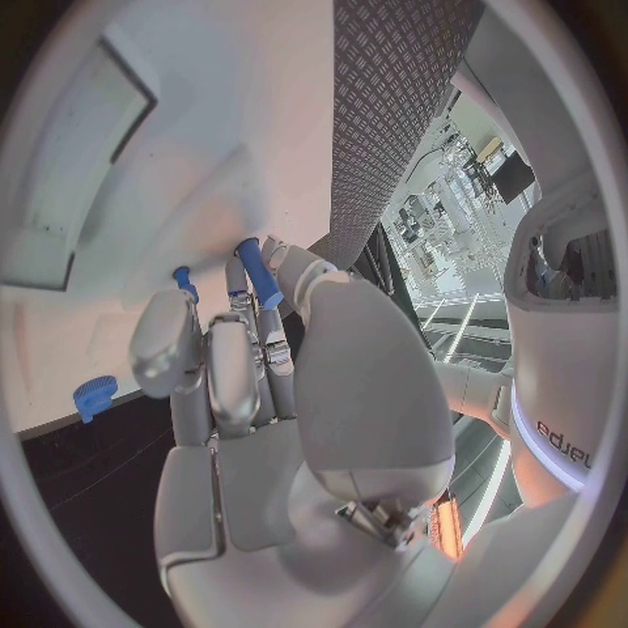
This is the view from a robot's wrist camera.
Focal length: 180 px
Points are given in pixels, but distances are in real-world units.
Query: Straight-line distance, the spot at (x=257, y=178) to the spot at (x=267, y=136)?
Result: Straight line: 2.2 cm.
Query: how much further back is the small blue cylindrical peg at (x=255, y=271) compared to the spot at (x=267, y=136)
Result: The small blue cylindrical peg at (x=255, y=271) is farther by 5.2 cm.
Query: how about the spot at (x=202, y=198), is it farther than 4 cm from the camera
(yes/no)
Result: yes
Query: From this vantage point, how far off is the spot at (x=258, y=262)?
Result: Looks like 12.4 cm.
